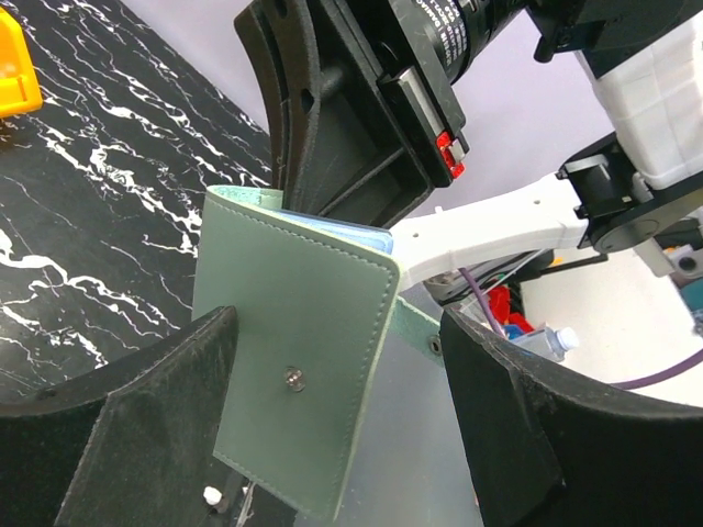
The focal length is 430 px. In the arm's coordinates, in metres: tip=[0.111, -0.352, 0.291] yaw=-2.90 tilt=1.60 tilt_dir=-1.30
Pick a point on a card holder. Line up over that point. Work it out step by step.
Card holder: at (291, 351)
Where the gripper would land: (80, 485)
Error right in the image ≈ -0.012 m, after correcting for the viewing angle (in raw pixels, the point is right of the landing spot)
Error up in the image ≈ -0.015 m, after correcting for the viewing angle (in raw pixels, the point is above the landing spot)
Image right, in the arm's axes = (cos(yaw), sin(yaw)) = (cos(-2.90), sin(-2.90)) = (-0.971, -0.239)
Image up, in the arm's axes = (-sin(yaw), cos(yaw)) = (0.239, -0.971)
Move = error right · image right + error up · image up = -0.012 · (-0.971, -0.239) + (-0.015) · (0.239, -0.971) = (0.008, 0.017) m
New position = tip + move = (0.111, -0.352) + (0.008, 0.017) = (0.119, -0.335) m
Distance to move = √(0.008² + 0.017²) = 0.019 m
Lined up before the move (within 0.02 m)? 0.019 < 0.02, so yes
